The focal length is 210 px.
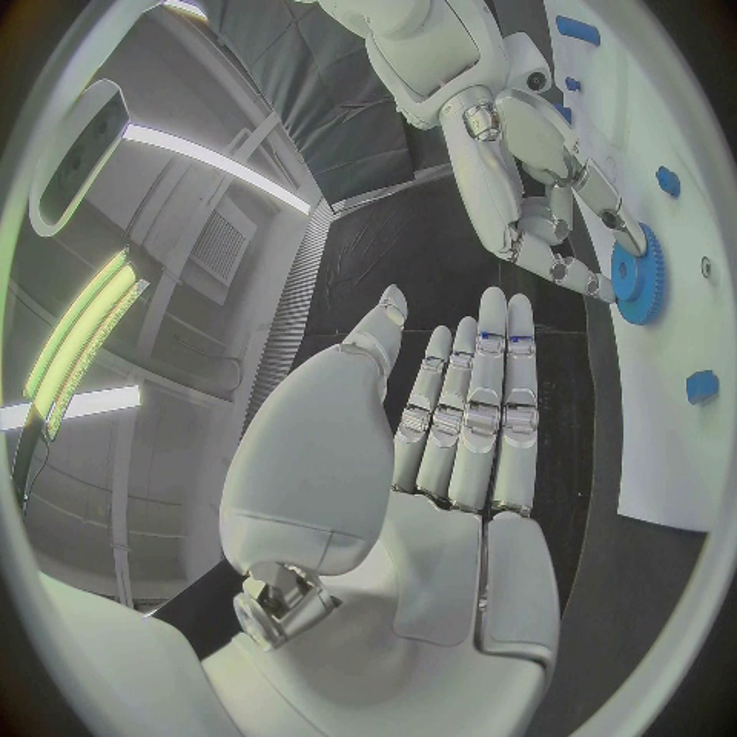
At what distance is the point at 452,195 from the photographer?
884 millimetres

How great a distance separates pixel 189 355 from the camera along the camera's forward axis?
1.252 meters

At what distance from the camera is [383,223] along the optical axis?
1083mm

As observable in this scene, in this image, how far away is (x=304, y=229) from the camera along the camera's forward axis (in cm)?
183.9

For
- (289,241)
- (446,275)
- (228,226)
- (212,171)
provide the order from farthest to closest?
1. (289,241)
2. (228,226)
3. (212,171)
4. (446,275)

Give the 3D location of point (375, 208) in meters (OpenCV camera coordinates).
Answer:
(0.014, -0.826, 1.172)

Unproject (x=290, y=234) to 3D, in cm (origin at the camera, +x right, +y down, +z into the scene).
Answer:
(-81.1, -108.0, 180.2)

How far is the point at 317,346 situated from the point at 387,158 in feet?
3.143

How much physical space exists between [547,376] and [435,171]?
1.101 m

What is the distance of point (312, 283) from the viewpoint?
4.276 feet

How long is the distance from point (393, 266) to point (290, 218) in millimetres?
1523

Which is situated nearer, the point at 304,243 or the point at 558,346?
the point at 558,346

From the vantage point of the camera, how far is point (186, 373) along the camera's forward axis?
4.045 ft

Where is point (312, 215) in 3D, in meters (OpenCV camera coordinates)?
(-0.567, -1.159, 1.699)

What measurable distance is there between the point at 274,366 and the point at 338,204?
1114 mm

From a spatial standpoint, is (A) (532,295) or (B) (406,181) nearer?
(A) (532,295)

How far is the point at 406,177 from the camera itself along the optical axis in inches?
41.27

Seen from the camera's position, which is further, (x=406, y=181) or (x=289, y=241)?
(x=289, y=241)

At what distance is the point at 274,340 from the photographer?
1394mm

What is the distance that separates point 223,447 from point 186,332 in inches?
31.12

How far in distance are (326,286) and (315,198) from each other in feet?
3.887

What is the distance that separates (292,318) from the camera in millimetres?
1324

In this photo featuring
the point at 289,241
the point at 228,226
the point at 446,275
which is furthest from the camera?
the point at 289,241
